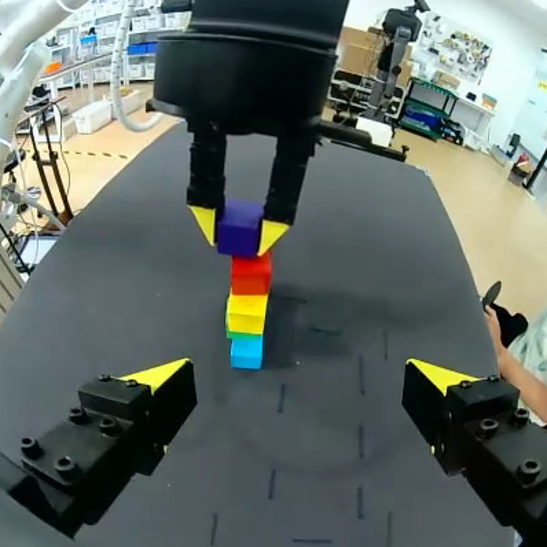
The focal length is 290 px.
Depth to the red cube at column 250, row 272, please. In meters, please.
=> 0.220 m
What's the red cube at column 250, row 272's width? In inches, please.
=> 1.2 in
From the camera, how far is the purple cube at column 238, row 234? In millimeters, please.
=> 206 mm
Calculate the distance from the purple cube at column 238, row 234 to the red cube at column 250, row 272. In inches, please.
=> 1.3 in
